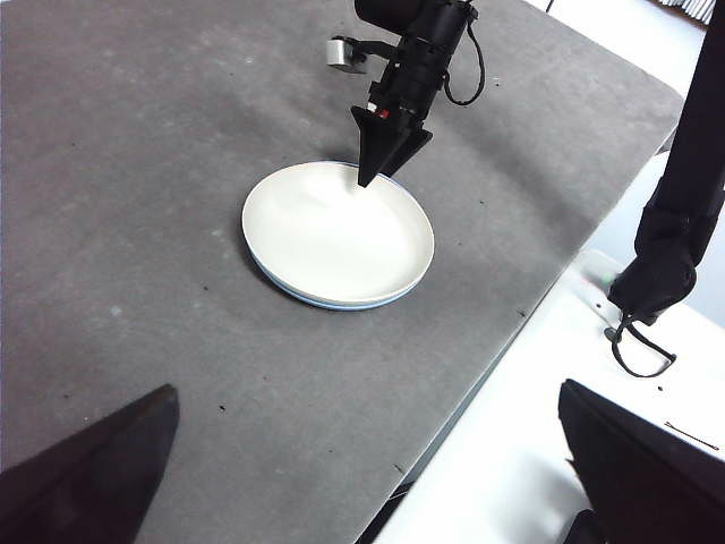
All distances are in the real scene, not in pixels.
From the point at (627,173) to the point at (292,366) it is 0.56 m.
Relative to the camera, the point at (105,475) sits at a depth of 0.09 m.
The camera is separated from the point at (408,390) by 0.48 m.
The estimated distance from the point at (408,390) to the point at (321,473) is 0.11 m.
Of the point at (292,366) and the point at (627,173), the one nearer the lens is the point at (292,366).
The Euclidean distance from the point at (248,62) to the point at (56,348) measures 0.46 m.
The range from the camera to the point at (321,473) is 0.43 m.
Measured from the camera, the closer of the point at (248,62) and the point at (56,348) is the point at (56,348).
